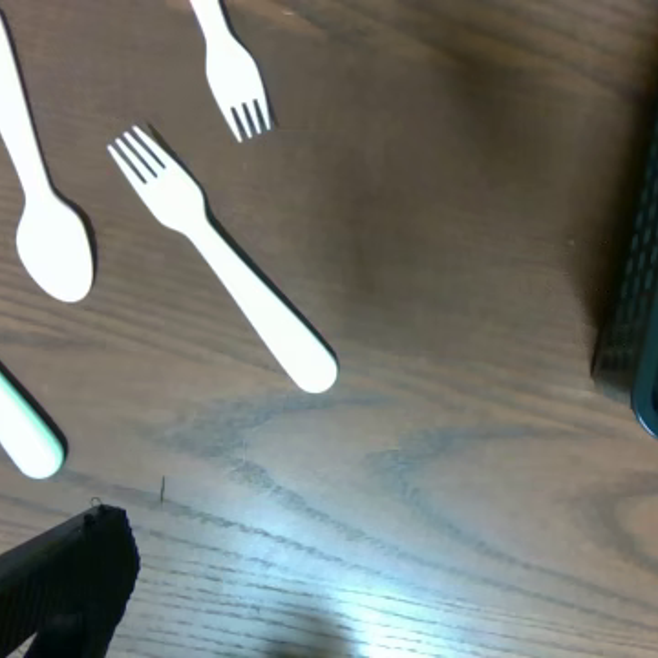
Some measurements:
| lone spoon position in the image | x=26, y=167 |
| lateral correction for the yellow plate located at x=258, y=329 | not in this picture |
